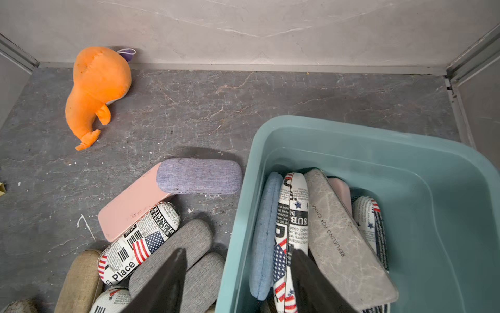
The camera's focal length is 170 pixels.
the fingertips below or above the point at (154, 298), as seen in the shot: Above.
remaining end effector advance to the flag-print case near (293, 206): 10 cm.
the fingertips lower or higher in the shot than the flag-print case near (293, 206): Lower.
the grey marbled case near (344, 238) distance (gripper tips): 19 cm.
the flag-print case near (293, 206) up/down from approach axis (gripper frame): 5 cm down.
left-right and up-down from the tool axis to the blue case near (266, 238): 3 cm to the right; 10 cm down.
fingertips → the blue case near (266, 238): 14 cm.
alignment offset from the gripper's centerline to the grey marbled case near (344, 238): 13 cm to the right; 10 cm down.
